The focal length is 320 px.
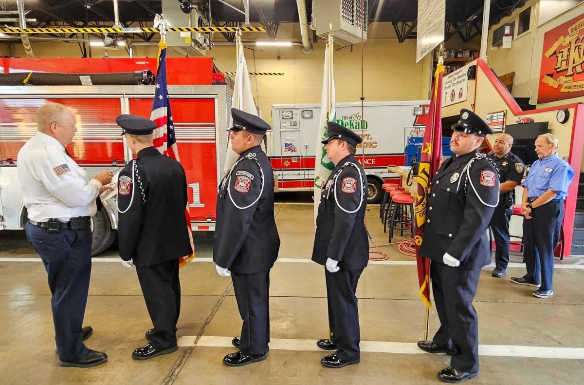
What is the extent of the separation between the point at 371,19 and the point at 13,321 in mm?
13838

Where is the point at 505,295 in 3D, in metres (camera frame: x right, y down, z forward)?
(2.54, 1.22, 3.81)

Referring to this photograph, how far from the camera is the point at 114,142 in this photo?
479 centimetres

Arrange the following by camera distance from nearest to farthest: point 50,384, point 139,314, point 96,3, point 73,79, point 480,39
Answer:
point 50,384 → point 139,314 → point 73,79 → point 96,3 → point 480,39

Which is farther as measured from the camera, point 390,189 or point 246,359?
point 390,189

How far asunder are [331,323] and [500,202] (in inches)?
120

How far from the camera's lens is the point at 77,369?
2.56 metres

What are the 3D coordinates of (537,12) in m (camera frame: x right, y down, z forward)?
(6.99, -5.11, 9.15)

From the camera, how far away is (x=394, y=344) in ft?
9.39

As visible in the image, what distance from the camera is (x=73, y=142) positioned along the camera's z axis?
477cm

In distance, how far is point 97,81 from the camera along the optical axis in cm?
462

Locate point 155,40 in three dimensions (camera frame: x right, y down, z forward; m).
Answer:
(-6.08, -6.77, 14.28)

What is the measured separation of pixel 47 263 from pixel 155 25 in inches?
104

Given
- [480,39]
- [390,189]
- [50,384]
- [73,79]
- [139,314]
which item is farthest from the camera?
[480,39]

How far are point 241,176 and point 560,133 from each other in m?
5.30

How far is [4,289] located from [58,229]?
103 inches

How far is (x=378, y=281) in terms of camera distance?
4.23 m

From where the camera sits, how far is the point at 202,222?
496cm

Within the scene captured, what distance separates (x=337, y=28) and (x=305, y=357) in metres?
4.86

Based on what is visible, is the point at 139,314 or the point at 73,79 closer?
the point at 139,314

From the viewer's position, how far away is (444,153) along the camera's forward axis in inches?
309

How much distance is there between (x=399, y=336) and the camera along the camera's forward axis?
2996 mm

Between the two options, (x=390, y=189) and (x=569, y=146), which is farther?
(x=390, y=189)
